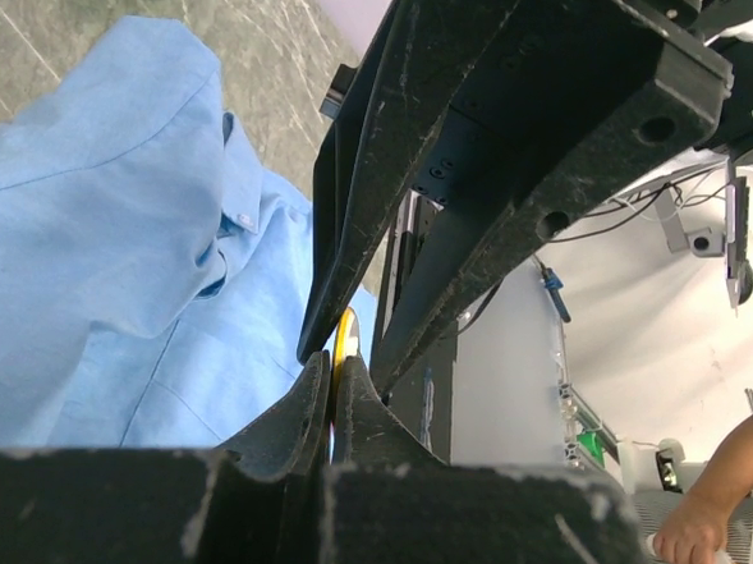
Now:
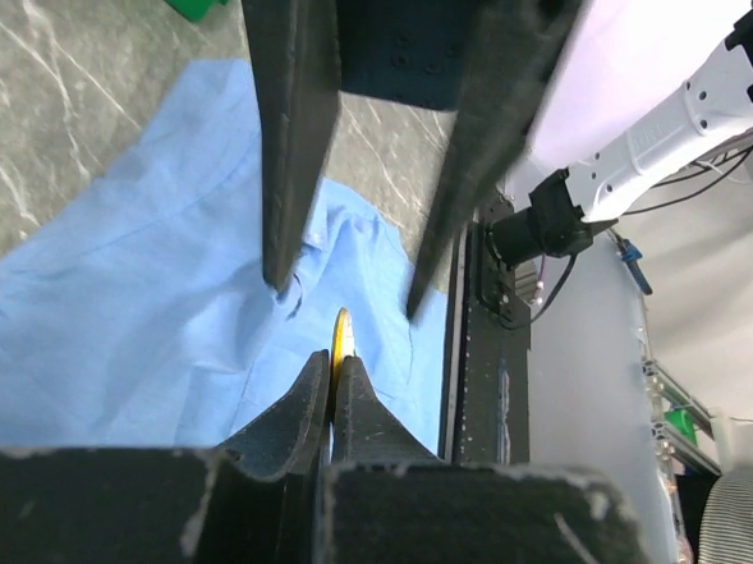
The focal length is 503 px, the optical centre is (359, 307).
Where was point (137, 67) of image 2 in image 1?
[63, 17]
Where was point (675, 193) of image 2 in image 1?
[595, 226]
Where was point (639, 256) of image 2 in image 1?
[560, 285]
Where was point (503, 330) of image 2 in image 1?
[430, 339]
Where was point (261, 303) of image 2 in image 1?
[178, 266]
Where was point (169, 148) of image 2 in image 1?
[90, 99]
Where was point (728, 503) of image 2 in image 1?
hidden
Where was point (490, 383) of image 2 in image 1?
[415, 389]
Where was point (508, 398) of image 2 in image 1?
[432, 407]
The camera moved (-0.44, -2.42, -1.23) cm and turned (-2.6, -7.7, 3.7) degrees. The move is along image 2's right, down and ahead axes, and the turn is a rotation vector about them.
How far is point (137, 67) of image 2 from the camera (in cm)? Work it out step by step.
Match in image 1: (63, 17)
Lens distortion: small
Without the rotation = (63, 17) rotated by (2.6, 7.7, -3.7) degrees = (124, 24)
Shift in y = 24 − 67 = -43 px
Pixels from centre = 24 − 307 = -283 px
Depth = (focal length × move down − pixels from centre × move ahead) / shift = (503 × (-2.42) − (-283) × (-1.23)) / (-43) = (-1217.26 − 348.09) / (-43) = -1565.35 / (-43) = 36.4 cm
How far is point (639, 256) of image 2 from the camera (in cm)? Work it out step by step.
Match in image 1: (560, 285)
Lens distortion: small
Without the rotation = (560, 285) rotated by (2.6, 7.7, -3.7) degrees = (641, 244)
Shift in y = 244 − 256 = -12 px
Pixels from centre = 244 − 307 = -63 px
Depth = (focal length × move down − pixels from centre × move ahead) / shift = (503 × (-2.42) − (-63) × (-1.23)) / (-12) = (-1217.26 − 77.49) / (-12) = -1294.75 / (-12) = 107.9 cm
